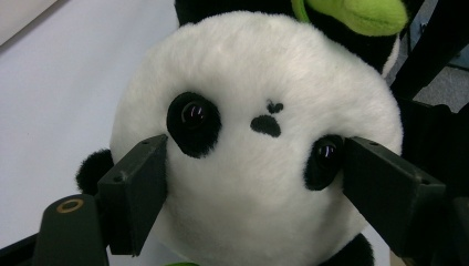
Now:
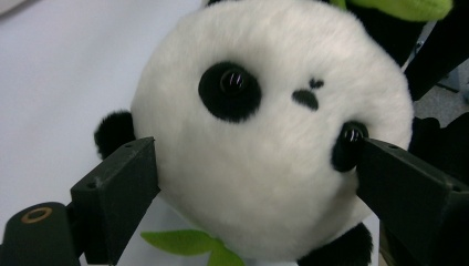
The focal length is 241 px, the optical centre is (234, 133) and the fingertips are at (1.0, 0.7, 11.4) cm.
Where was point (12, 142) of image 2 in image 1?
[11, 178]
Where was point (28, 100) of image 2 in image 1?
[23, 134]
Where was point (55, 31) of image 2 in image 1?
[46, 63]
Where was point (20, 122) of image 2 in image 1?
[17, 157]
